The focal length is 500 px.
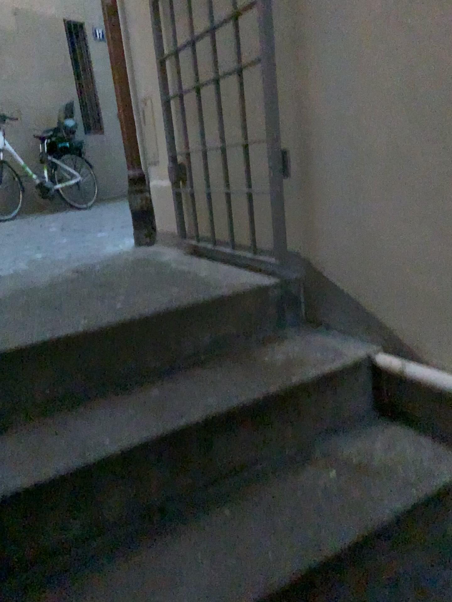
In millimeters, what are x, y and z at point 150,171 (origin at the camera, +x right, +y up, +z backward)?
(-358, 592, -2408)

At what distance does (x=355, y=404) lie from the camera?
4.51 feet

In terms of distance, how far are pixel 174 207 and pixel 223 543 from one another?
1645mm

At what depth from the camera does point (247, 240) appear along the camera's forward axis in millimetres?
1877

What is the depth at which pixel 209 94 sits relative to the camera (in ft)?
6.08

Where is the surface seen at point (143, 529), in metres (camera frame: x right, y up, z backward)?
(-0.17, -0.48, -1.03)

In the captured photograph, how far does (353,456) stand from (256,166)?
100cm

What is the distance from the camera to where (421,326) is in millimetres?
1231

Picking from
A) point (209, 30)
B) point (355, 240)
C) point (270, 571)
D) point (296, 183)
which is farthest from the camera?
point (209, 30)

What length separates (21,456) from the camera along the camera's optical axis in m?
1.00

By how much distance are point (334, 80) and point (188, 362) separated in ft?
2.77

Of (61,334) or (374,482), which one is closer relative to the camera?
(374,482)

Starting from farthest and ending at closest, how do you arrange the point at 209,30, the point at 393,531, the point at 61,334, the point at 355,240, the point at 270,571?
the point at 209,30 → the point at 355,240 → the point at 61,334 → the point at 393,531 → the point at 270,571

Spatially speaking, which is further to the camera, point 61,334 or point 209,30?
point 209,30

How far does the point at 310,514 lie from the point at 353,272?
0.68 m

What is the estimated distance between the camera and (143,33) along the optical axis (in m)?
2.08

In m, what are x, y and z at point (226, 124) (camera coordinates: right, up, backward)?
(0.00, 0.62, -1.81)

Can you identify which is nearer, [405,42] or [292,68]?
[405,42]

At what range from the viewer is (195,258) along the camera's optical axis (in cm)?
200

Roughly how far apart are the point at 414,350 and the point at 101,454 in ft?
2.64

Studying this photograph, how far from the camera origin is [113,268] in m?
1.88

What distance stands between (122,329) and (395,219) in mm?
758

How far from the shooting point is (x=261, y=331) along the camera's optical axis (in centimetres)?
155
